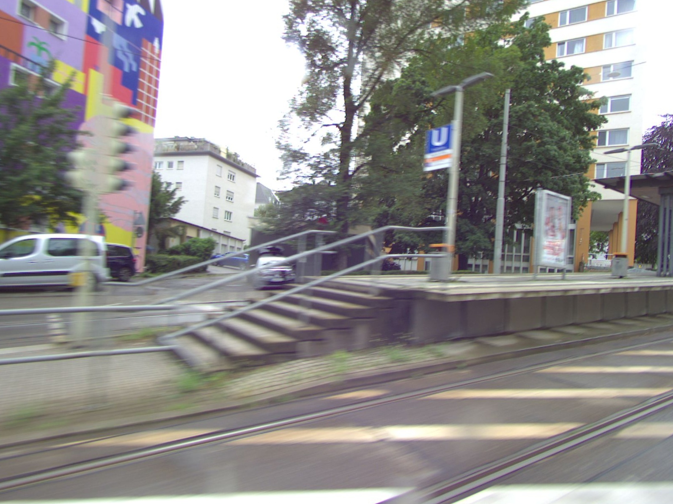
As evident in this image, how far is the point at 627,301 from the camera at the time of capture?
10.8 m

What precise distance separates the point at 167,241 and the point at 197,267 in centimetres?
377

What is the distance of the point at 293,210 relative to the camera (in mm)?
17539

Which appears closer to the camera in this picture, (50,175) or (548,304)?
(548,304)

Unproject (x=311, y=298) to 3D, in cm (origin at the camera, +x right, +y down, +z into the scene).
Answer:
(-38, 69, 631)

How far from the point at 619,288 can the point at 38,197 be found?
1764 cm

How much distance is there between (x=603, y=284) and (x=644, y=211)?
175 feet

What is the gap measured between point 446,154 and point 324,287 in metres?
4.22

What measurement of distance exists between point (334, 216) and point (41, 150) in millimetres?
10373

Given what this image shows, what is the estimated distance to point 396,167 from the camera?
60.3 feet

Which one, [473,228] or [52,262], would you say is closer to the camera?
[52,262]

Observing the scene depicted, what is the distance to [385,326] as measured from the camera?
20.1ft

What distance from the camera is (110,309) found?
8.82 meters

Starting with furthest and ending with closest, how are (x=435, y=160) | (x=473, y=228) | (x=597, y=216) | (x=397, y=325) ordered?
(x=597, y=216) > (x=473, y=228) > (x=435, y=160) > (x=397, y=325)

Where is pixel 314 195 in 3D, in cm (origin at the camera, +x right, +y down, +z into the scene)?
(-91, -219, 1694)

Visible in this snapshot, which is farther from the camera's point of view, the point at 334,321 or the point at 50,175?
the point at 50,175

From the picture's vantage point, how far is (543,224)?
36.5 ft

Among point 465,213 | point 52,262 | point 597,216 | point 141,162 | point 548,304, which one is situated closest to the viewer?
point 548,304

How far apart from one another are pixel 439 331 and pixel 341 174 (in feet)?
39.8

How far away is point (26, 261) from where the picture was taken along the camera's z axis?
38.5ft

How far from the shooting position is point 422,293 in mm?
6533

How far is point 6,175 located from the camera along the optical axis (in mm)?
12119

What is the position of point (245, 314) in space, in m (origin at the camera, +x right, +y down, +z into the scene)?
(-1.42, 0.95, 6.41)
